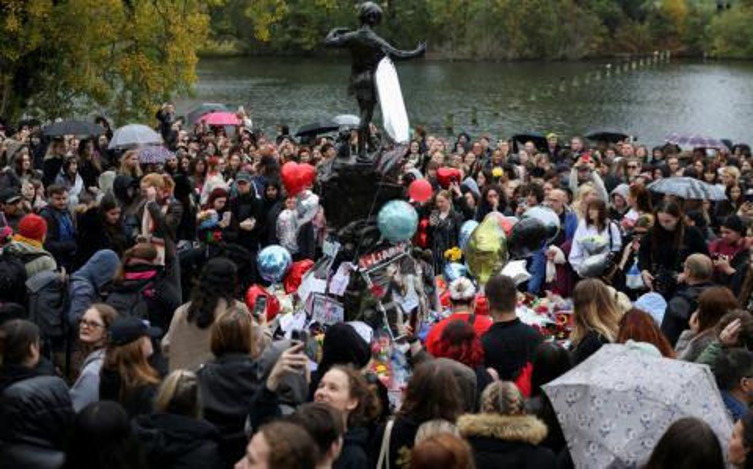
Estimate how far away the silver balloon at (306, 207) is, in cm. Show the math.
Opposite edges: (307, 189), (308, 222)
True span ≈ 36.5 cm
Span in the image = √((308 - 307)² + (222 - 189)²) = 33 px
Focal length ≈ 990 px
Depth = focal length · true span / span in the image = 990 · 36.5 / 33 = 1095.0 cm
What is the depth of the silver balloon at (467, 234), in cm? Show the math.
Opposite edges: (475, 219), (459, 246)
True span ≈ 33.8 cm
Span in the image = √((475 - 459)² + (246 - 219)²) = 31 px
Depth = focal length · true span / span in the image = 990 · 33.8 / 31 = 1079.4 cm
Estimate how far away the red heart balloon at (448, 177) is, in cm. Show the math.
Opposite edges: (436, 177), (461, 177)
True span ≈ 32.4 cm
Span in the image = 461 - 436 = 25 px
Depth = focal length · true span / span in the image = 990 · 32.4 / 25 = 1283.0 cm
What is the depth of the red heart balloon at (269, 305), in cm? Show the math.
Opposite edges: (245, 293), (279, 311)
True span ≈ 34.2 cm
Span in the image = √((279 - 245)² + (311 - 293)²) = 38 px
Depth = focal length · true span / span in the image = 990 · 34.2 / 38 = 891.0 cm
